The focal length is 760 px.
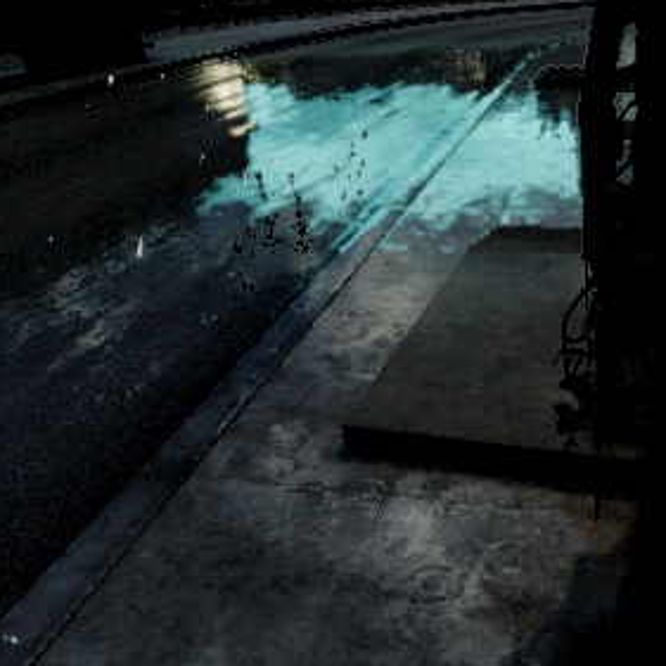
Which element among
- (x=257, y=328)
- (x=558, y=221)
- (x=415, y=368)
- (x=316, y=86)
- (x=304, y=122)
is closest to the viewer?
(x=415, y=368)

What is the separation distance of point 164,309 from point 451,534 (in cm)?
478

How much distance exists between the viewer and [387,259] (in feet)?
26.0

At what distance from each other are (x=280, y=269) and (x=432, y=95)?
448 inches

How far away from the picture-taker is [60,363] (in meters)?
7.11

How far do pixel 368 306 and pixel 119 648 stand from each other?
3.88 m

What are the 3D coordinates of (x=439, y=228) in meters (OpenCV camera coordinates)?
(1.27, -1.19, 8.65)

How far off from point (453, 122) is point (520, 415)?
11.6 m

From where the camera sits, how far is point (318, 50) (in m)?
29.1

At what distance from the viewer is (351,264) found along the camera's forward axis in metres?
7.82

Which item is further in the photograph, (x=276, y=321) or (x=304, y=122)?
(x=304, y=122)

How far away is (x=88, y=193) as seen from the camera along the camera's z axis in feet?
41.2

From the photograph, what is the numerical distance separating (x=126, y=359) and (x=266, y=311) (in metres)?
1.39

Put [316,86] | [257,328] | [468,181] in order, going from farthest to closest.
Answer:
[316,86]
[468,181]
[257,328]

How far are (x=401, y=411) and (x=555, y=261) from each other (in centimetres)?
281

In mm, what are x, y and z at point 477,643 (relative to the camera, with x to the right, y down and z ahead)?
(670, 1414, 3335)

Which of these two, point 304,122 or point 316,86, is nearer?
point 304,122

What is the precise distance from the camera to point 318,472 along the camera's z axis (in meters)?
4.69

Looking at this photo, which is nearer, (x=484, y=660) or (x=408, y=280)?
(x=484, y=660)

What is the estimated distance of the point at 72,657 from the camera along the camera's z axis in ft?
11.9

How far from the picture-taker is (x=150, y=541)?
4.32m

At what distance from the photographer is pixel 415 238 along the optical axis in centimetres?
843

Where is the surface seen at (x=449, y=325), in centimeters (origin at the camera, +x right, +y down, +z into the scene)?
(93, -6, 581)
